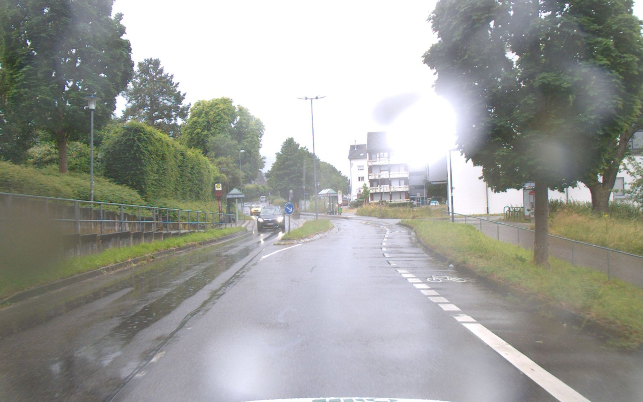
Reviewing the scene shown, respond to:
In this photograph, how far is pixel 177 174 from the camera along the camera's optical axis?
124 ft

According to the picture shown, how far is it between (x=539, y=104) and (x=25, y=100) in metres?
20.4

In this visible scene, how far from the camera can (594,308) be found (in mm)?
7274

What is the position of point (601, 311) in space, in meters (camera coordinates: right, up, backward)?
(3.57, -1.41, -7.03)

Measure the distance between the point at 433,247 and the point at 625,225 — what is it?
14.7 metres

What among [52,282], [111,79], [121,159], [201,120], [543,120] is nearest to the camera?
[52,282]

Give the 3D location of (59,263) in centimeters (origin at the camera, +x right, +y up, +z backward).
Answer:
(-656, -153, -1328)

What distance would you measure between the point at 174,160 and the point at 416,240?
2109 cm

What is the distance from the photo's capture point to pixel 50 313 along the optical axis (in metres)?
10.8

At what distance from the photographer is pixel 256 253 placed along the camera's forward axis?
17880mm

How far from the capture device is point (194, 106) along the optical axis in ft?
252

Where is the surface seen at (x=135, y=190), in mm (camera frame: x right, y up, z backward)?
(-10542, 381, -29763)

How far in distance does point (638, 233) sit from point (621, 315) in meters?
19.6

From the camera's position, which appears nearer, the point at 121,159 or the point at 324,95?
the point at 121,159

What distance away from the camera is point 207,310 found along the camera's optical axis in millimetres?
8068

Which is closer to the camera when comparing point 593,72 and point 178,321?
point 178,321

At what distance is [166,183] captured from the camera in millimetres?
34142

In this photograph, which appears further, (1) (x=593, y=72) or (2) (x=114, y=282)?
(2) (x=114, y=282)

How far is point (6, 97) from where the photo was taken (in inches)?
1036

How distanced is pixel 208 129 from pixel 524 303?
70.0m

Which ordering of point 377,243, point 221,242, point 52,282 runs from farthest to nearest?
point 221,242 → point 377,243 → point 52,282

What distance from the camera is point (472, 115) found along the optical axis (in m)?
12.5

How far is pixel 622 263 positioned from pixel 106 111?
21.5 m
